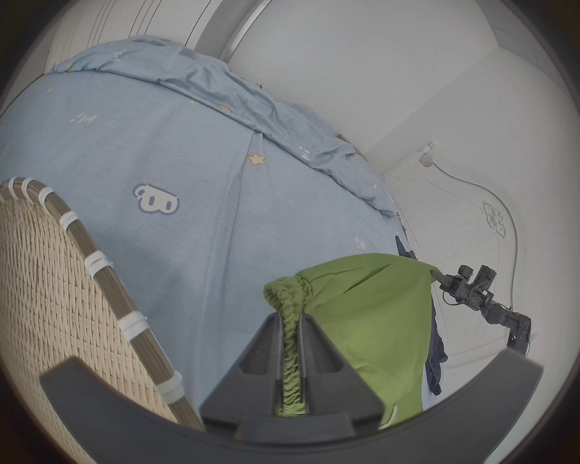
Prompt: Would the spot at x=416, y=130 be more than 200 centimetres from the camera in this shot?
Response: No.

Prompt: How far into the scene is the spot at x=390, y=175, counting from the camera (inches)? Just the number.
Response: 43.8

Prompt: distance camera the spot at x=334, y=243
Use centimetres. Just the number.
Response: 29.3

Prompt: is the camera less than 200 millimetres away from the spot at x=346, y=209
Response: No.

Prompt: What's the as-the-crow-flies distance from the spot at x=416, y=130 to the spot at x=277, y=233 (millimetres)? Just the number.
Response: 1653

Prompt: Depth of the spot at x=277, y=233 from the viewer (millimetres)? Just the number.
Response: 215

